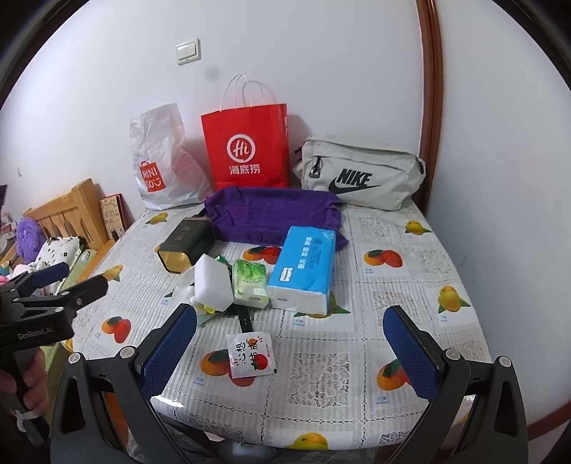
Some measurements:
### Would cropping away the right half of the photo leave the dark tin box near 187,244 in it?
yes

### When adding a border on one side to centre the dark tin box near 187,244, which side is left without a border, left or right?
right

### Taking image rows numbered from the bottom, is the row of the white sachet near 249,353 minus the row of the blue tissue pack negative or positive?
negative

